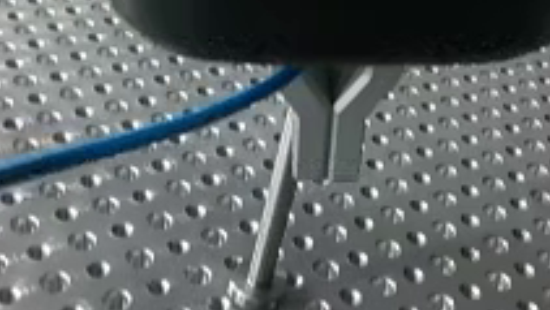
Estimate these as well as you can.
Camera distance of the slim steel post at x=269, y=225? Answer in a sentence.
The slim steel post at x=269, y=225 sits about 0.237 metres away.

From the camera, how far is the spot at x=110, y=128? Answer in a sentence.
That's 0.314 metres.

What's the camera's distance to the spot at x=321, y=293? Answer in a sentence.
Its depth is about 0.263 metres.

